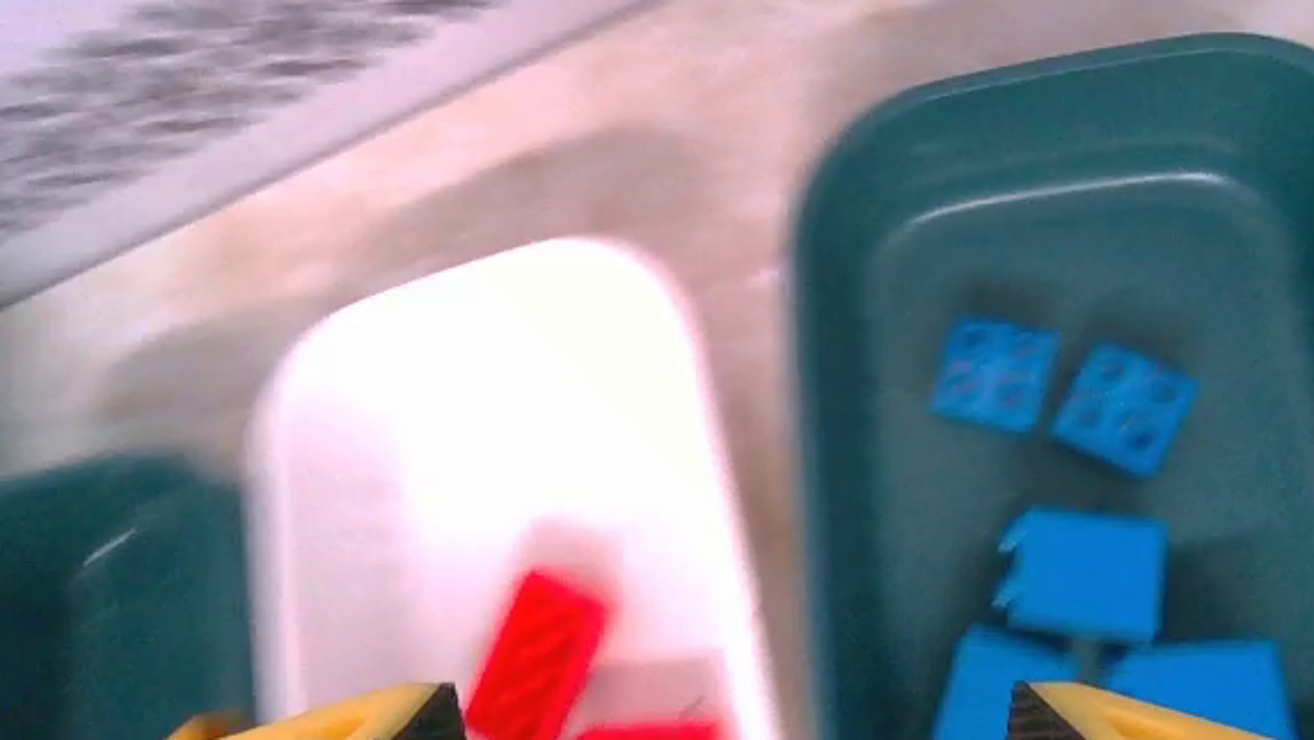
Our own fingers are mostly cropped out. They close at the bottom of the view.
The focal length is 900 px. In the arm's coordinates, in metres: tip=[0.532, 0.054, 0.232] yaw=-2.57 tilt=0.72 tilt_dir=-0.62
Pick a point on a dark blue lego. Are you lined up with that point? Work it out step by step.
Dark blue lego: pixel (994, 663)
Spot straight below the gripper: (941, 627)
Offset right in the image: about 0.018 m
Offset up in the image: about -0.009 m
Image right, in the arm's axes = (cos(yaw), sin(yaw)) = (cos(-2.57), sin(-2.57)) = (-0.841, -0.541)
Image up, in the arm's axes = (-sin(yaw), cos(yaw)) = (0.541, -0.841)
Move = offset right * image right + offset up * image up = 0.018 * (-0.841, -0.541) + (-0.009) * (0.541, -0.841) = (-0.020, -0.002) m
New position = tip + move = (0.532, 0.054) + (-0.020, -0.002) = (0.512, 0.052) m
Length of the move = sqrt((-0.020)^2 + (-0.002)^2) = 0.02010 m
Lined up (within 0.02 m)? 0.02010 >= 0.02, so no
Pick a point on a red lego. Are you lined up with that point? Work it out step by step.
Red lego: pixel (532, 681)
Spot straight below the gripper: (941, 627)
Offset right in the image: about -0.138 m
Offset up in the image: about -0.018 m
Image right, in the arm's axes = (cos(yaw), sin(yaw)) = (cos(-2.57), sin(-2.57)) = (-0.841, -0.541)
Image up, in the arm's axes = (-sin(yaw), cos(yaw)) = (0.541, -0.841)
Move = offset right * image right + offset up * image up = -0.138 * (-0.841, -0.541) + (-0.018) * (0.541, -0.841) = (0.106, 0.090) m
New position = tip + move = (0.532, 0.054) + (0.106, 0.090) = (0.638, 0.144) m
Length of the move = sqrt(0.106^2 + 0.090^2) = 0.139 m
Lined up (within 0.02 m)? 0.139 >= 0.02, so no
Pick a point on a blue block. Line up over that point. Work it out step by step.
Blue block: pixel (1127, 406)
Spot straight below the gripper: (941, 627)
Offset right in the image: about 0.061 m
Offset up in the image: about 0.065 m
Image right, in the arm's axes = (cos(yaw), sin(yaw)) = (cos(-2.57), sin(-2.57)) = (-0.841, -0.541)
Image up, in the arm's axes = (-sin(yaw), cos(yaw)) = (0.541, -0.841)
Move = offset right * image right + offset up * image up = 0.061 * (-0.841, -0.541) + 0.065 * (0.541, -0.841) = (-0.016, -0.088) m
New position = tip + move = (0.532, 0.054) + (-0.016, -0.088) = (0.516, -0.034) m
Length of the move = sqrt((-0.016)^2 + (-0.088)^2) = 0.089 m
Lined up to begin with (within 0.02 m)? 0.089 >= 0.02, so no
